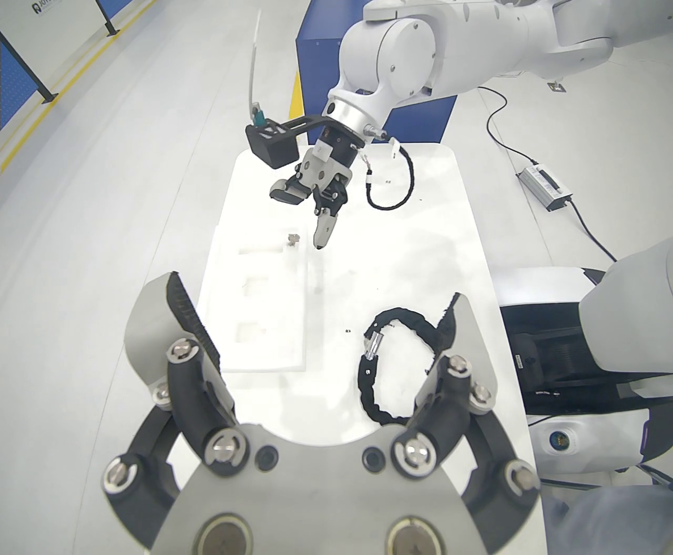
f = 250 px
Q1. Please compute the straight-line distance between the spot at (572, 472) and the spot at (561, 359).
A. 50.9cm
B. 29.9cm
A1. B

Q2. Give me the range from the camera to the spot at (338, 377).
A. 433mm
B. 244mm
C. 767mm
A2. A

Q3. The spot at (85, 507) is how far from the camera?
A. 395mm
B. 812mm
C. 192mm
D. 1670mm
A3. B

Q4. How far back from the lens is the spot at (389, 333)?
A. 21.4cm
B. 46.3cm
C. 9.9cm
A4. B

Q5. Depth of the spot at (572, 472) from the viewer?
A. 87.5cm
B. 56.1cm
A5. B

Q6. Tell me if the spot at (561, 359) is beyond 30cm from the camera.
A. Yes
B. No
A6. A

